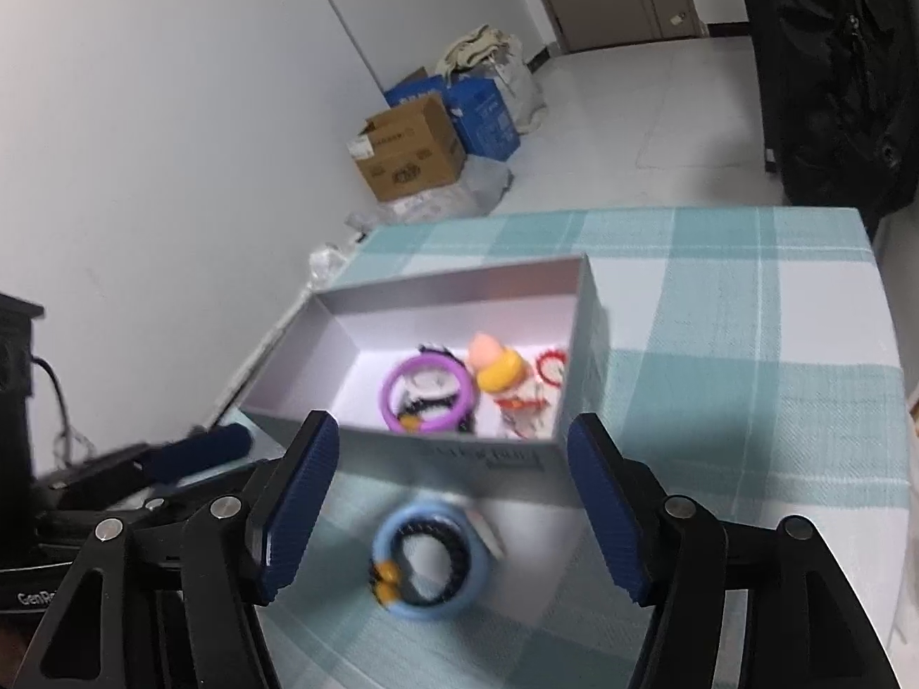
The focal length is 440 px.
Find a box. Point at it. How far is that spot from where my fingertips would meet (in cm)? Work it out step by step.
Where the fingertips would meet: pixel (459, 425), depth ≈ 12.9 cm
Box: pixel (406, 151), depth ≈ 111.1 cm
Ahead = object depth − fingertip depth = 111.1 − 12.9 = 98.2 cm
Right of the fingertips ≈ -13.2 cm
Down from the fingertips ≈ -44.9 cm
Distance = √(ahead² + right² + down²) = √(98.2² + (-13.2)² + (-44.9)²) = 108.8 cm
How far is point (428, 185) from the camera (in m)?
1.169
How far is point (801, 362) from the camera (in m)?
0.158
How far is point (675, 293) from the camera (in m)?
0.228
